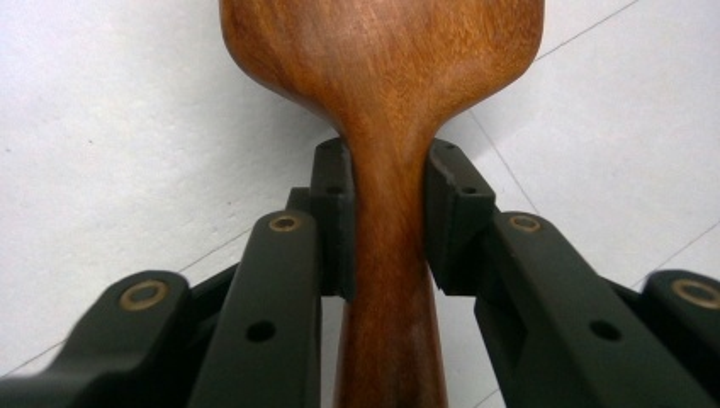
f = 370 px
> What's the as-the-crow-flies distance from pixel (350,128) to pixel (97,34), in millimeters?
It's about 105 mm.
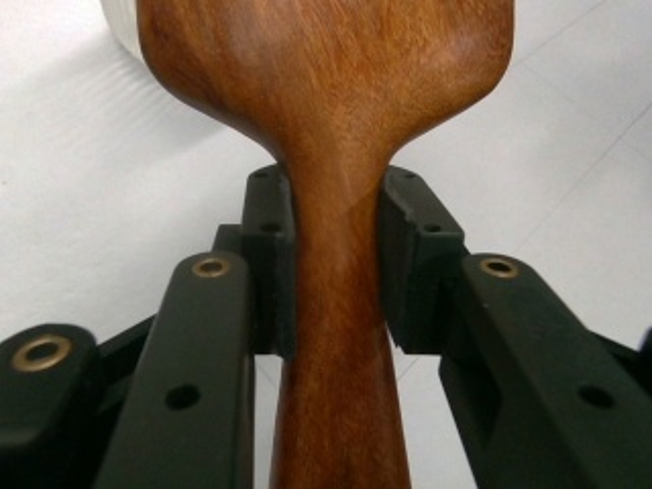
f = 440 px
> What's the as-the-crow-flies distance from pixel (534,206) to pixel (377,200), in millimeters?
It's about 210 mm.
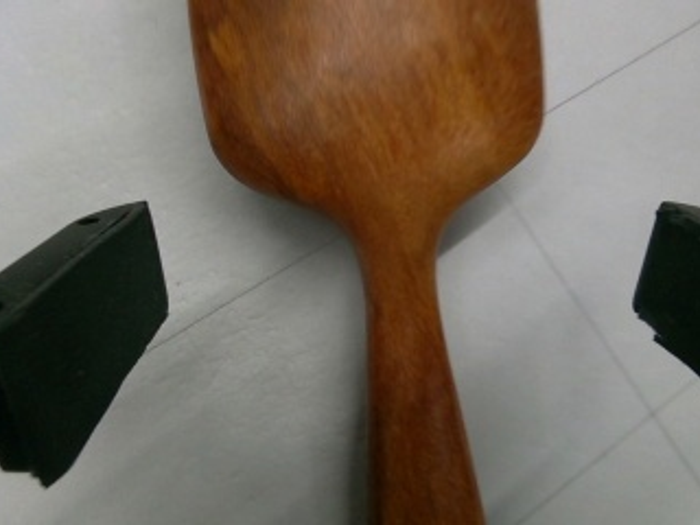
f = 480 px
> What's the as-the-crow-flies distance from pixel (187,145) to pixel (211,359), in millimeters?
It's about 60 mm.
